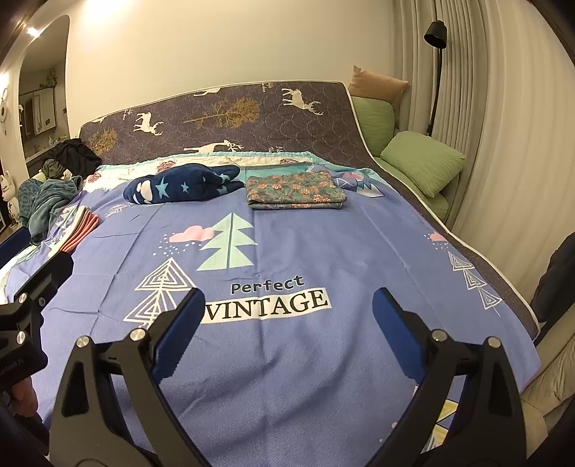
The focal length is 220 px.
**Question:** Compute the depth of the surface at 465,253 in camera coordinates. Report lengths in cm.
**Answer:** 48.7 centimeters

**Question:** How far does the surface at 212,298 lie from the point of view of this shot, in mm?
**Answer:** 275 millimeters

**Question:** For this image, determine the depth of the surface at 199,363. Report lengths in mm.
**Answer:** 194 millimeters

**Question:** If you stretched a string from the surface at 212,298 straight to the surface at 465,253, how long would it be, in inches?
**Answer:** 25.7 inches

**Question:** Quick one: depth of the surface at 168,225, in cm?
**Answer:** 41.8 centimeters

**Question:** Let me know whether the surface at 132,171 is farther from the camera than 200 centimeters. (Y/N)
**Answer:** N

